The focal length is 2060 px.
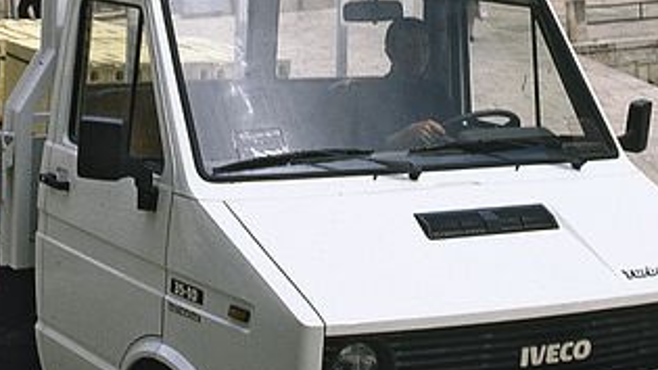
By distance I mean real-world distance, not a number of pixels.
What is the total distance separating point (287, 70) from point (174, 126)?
551mm

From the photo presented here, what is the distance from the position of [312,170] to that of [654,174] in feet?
34.2

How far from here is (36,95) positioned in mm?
8395

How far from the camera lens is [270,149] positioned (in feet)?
24.3

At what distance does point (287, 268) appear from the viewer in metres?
6.72

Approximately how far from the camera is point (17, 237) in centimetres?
852

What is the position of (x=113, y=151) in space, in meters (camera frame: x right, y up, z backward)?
(-0.75, 0.12, -7.26)

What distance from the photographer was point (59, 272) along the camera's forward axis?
8.19m

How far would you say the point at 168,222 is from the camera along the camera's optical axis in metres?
7.28

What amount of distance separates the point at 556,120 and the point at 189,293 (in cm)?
172

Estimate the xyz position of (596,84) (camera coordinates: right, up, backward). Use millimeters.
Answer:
(3052, 1145, -23455)

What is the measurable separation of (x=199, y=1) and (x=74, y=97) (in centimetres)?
77

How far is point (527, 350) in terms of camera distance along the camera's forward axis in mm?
6807

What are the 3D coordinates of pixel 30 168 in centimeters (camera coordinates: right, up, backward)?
(-121, 7, -845)

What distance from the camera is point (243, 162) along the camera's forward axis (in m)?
7.31

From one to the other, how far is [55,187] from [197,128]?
1.04m

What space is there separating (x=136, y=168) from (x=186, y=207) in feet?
1.12

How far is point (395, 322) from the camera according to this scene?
21.5ft
